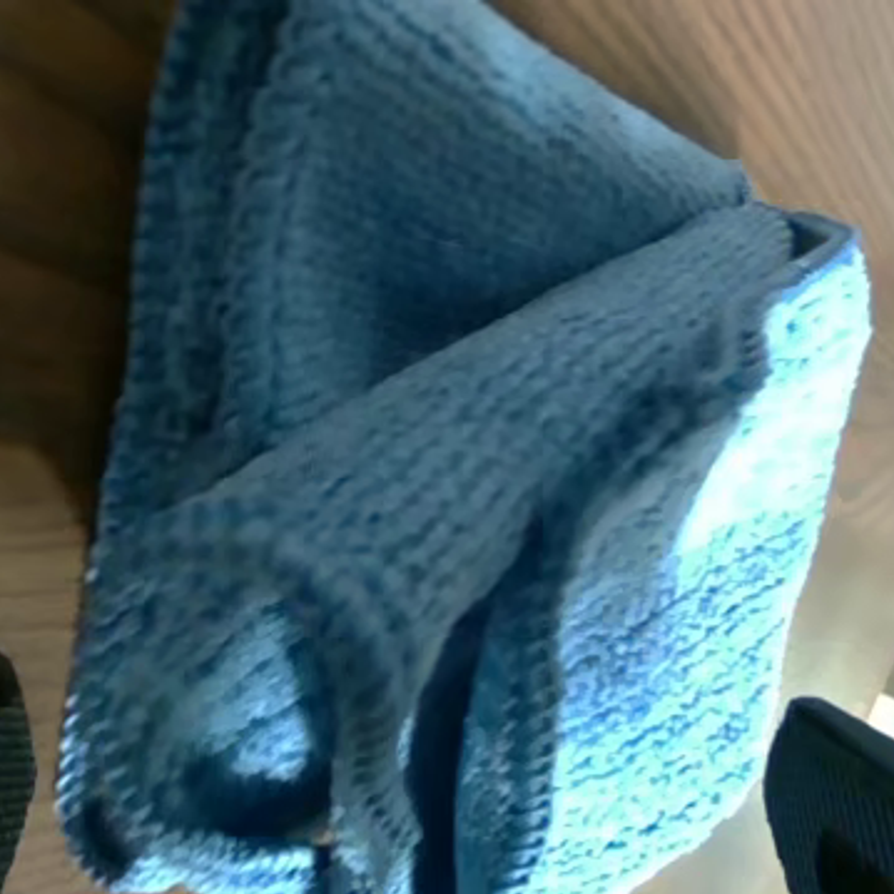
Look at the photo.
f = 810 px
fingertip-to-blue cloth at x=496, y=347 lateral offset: 1.1 cm to the right.
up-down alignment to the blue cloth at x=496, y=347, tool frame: 4.6 cm up.
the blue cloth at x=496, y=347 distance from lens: 7.9 cm.
